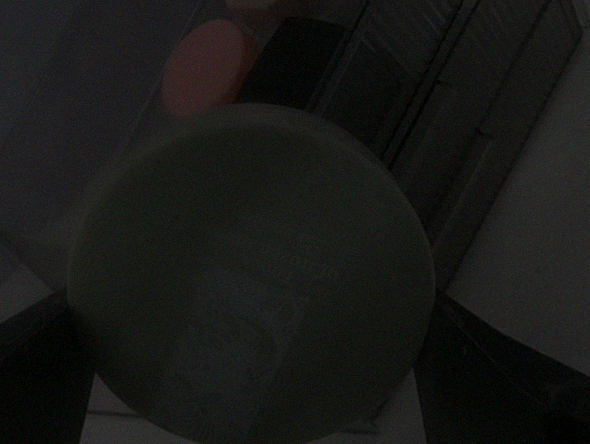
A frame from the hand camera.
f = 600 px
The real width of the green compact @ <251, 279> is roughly 7 cm.
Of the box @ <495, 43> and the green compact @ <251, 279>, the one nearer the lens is the green compact.
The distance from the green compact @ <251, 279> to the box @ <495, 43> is 20 cm.
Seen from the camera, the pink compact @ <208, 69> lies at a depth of 30 cm.
